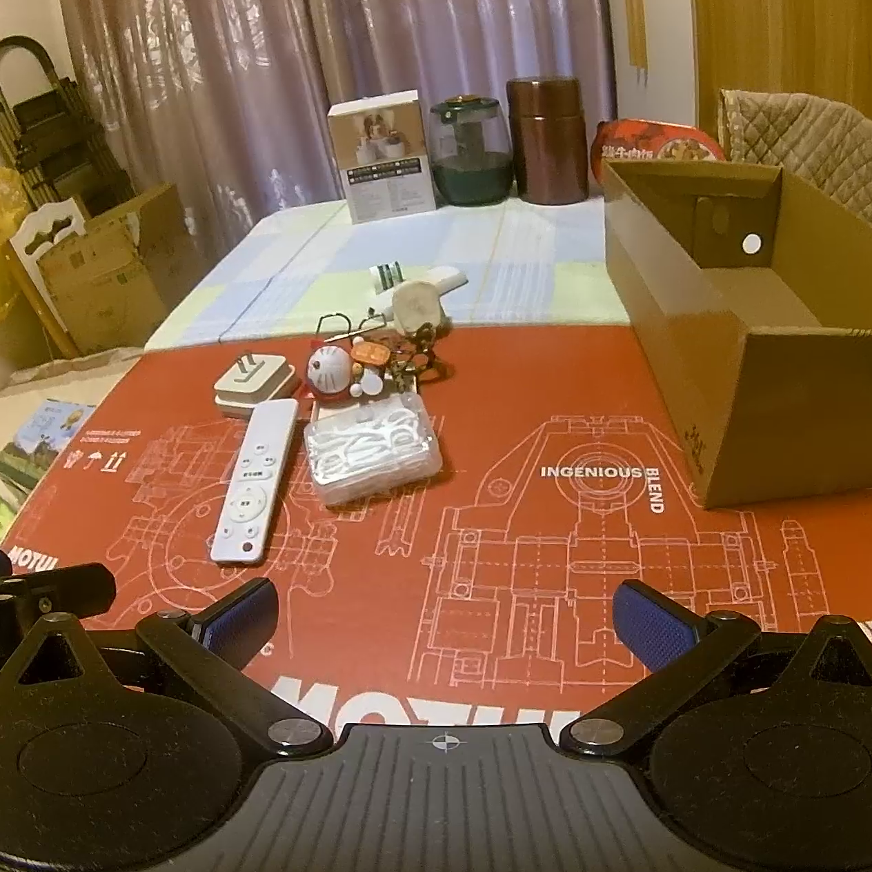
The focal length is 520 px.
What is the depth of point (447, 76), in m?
1.256
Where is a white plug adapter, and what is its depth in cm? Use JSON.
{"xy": [254, 390], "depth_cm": 41.6}
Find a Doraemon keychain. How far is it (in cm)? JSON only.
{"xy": [331, 374], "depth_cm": 40.1}
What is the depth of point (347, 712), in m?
0.246
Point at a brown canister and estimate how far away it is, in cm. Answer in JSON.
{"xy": [547, 141], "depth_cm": 62.2}
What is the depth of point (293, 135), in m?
1.444
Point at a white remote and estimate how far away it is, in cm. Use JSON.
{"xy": [254, 481], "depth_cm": 35.7}
